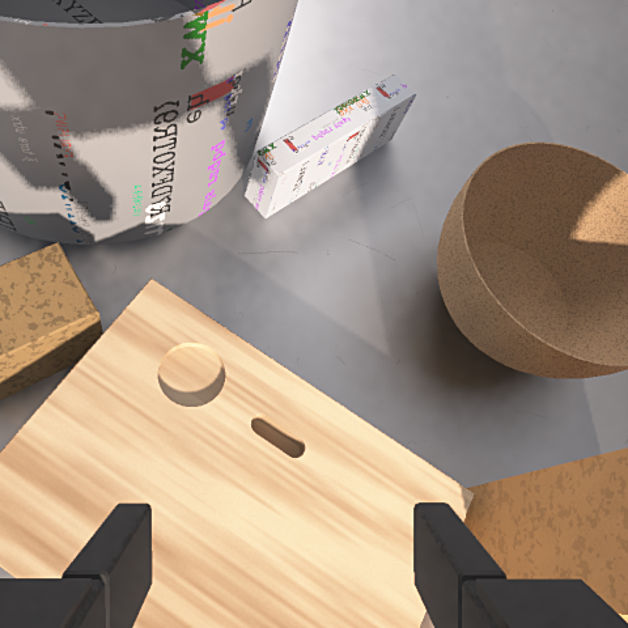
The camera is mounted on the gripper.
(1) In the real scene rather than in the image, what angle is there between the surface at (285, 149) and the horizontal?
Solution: 0 deg
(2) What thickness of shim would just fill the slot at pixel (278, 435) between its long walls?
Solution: 9 mm
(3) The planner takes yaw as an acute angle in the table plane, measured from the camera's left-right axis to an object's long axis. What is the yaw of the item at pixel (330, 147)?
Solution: 42 deg
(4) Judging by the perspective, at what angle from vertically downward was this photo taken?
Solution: 28 deg
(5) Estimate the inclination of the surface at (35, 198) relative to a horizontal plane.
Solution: 88 deg
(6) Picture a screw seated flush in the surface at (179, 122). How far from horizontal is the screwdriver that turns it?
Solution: 1 deg
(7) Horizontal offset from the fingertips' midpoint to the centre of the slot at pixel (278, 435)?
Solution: 46 mm
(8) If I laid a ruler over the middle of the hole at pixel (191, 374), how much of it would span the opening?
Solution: 28 mm
